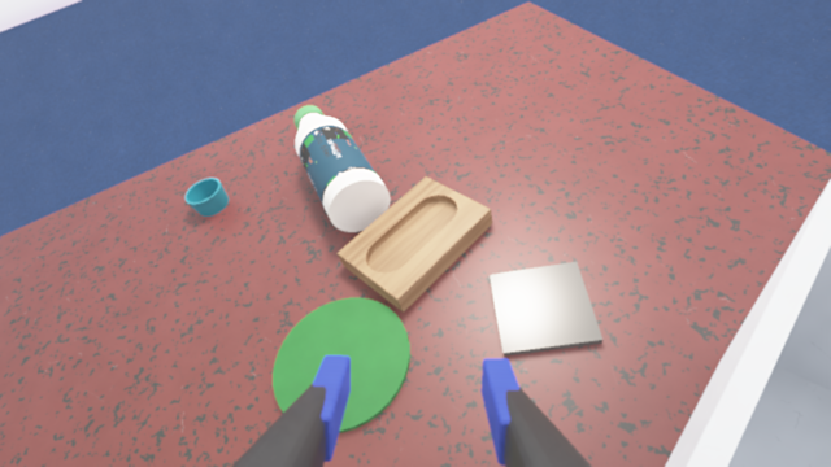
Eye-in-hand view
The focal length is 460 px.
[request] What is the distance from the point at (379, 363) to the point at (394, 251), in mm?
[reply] 88 millimetres.
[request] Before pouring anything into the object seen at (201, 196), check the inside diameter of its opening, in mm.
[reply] 31 millimetres.
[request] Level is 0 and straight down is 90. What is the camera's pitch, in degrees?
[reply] 47 degrees.
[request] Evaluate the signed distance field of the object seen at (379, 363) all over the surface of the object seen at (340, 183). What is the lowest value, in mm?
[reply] 62 millimetres.
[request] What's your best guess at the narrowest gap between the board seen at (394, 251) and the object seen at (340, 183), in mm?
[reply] 5 millimetres.
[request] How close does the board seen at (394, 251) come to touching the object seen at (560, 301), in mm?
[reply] 31 millimetres.
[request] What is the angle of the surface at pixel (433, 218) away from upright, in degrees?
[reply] 90 degrees.
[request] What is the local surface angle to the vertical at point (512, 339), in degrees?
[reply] 90 degrees.
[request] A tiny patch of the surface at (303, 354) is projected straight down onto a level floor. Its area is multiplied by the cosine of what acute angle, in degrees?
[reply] 0 degrees.
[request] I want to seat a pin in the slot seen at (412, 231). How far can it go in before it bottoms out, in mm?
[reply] 7 millimetres.
